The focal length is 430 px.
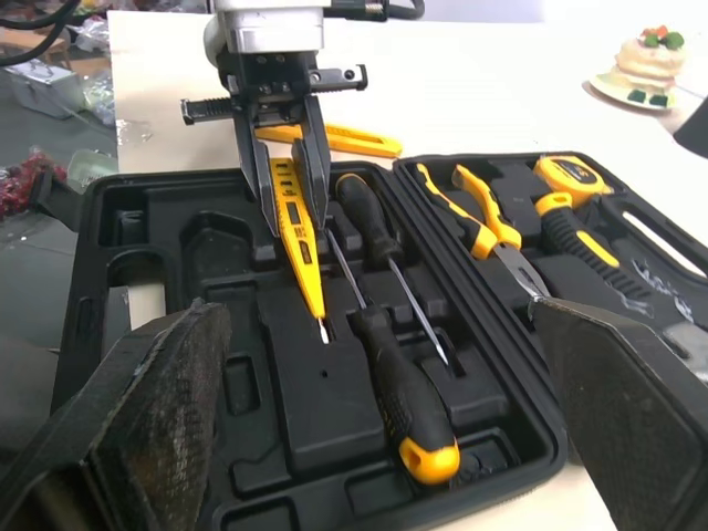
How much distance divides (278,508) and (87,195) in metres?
0.20

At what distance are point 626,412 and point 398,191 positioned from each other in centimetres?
23.9

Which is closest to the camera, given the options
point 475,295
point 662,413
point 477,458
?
point 662,413

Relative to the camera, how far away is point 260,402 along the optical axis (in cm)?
18.9

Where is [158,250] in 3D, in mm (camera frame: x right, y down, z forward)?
(-104, -9, 229)

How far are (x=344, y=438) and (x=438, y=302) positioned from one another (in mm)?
93

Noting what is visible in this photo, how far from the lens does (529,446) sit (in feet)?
0.59

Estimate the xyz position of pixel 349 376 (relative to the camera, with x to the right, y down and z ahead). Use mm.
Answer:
(-2, 49, 194)

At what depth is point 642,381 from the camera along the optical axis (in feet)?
0.21

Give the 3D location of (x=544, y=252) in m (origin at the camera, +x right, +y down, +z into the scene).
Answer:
(0.129, -0.010, 0.292)

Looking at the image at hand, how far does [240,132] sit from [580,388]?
0.22 meters

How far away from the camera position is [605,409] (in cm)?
7.3

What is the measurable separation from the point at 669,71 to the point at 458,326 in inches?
21.76

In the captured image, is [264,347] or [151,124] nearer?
[264,347]

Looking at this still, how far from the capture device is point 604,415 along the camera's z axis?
7.3 cm

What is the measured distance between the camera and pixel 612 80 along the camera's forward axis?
1.895ft

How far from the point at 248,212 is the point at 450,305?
13.3 centimetres

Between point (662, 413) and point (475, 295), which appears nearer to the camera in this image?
point (662, 413)

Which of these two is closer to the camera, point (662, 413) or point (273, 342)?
point (662, 413)

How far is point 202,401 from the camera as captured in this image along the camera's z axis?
3.17 inches

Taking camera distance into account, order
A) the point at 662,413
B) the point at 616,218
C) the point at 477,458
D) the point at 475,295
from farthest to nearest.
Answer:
the point at 616,218, the point at 475,295, the point at 477,458, the point at 662,413

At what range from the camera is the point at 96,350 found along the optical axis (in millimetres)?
178

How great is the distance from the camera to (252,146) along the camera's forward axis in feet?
0.80
